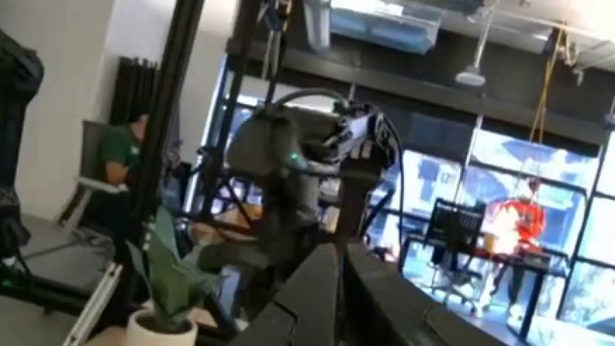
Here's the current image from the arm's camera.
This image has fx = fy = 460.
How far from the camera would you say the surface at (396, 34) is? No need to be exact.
14 ft
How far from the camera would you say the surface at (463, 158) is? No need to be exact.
15 ft
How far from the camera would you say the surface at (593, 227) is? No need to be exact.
14 ft
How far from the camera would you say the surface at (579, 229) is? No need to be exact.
14 ft
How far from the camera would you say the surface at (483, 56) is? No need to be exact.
15 ft
